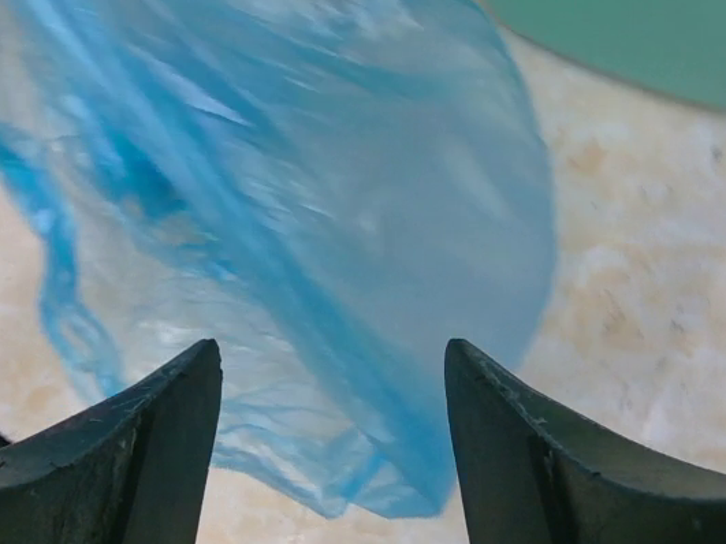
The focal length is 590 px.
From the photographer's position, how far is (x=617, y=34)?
28.4 centimetres

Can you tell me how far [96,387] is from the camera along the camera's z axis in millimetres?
323

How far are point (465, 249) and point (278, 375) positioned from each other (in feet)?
0.38

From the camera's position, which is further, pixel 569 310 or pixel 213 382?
pixel 569 310

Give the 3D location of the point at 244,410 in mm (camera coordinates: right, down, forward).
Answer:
(-61, 71, 301)

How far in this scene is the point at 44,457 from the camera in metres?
0.07

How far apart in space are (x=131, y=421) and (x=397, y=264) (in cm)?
21.8

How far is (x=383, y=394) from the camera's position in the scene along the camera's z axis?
289 mm

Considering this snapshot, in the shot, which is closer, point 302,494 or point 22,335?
point 302,494

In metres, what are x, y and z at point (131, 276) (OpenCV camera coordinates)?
(-0.129, 0.003, 0.327)

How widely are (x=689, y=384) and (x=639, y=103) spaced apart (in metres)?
0.14

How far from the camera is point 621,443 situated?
0.09m

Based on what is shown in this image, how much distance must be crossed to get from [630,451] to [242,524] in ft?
0.84

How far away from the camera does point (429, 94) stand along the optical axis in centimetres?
30.0

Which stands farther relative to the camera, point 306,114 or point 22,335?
point 22,335

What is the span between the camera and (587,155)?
290mm

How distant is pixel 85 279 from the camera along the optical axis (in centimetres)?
33.0

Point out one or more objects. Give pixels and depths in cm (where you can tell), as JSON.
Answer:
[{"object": "bag", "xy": [313, 209], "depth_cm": 30.3}, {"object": "bin", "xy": [710, 6]}]
